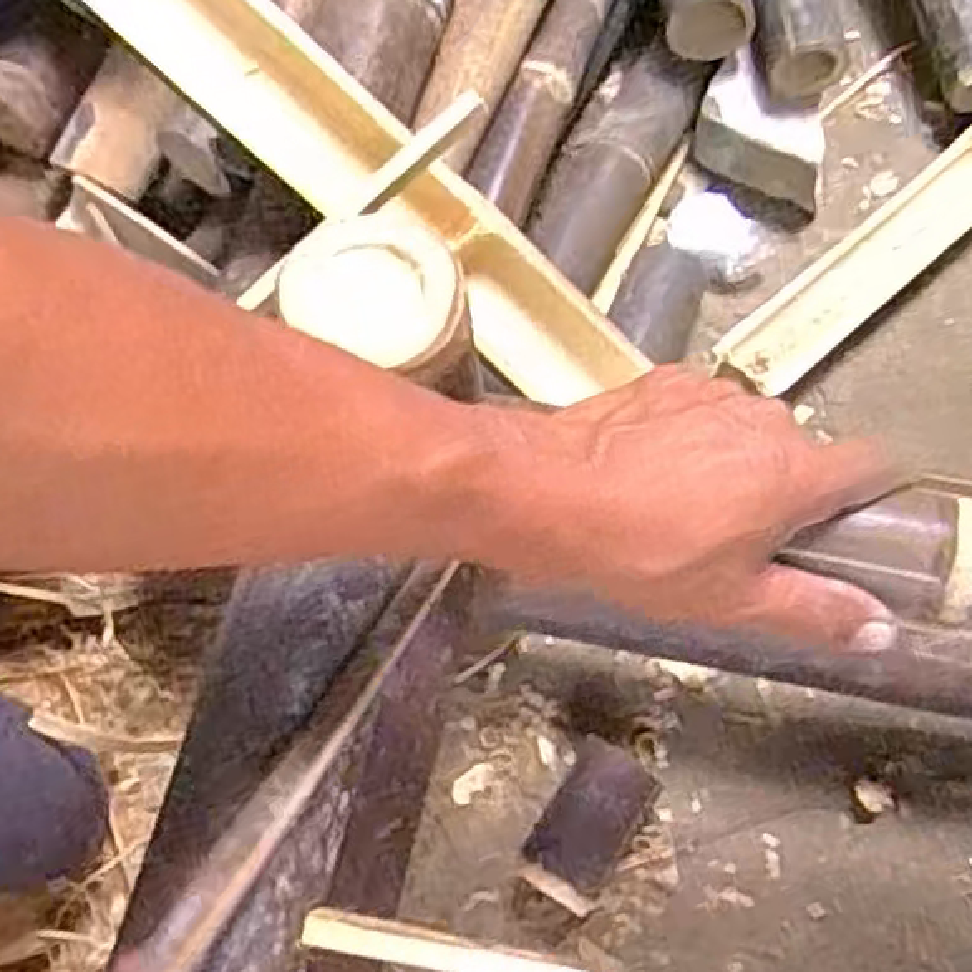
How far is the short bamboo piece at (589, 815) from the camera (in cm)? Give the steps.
Edges: (630, 750), (545, 898)
Real span: about 11.4 cm
Span in the image = sqrt((630 - 545)^2 + (898 - 750)^2) = 171 px
Focal length: about 1120 px
Depth = focal length * real span / span in the image = 1120 * 11.4 / 171 = 74.7 cm
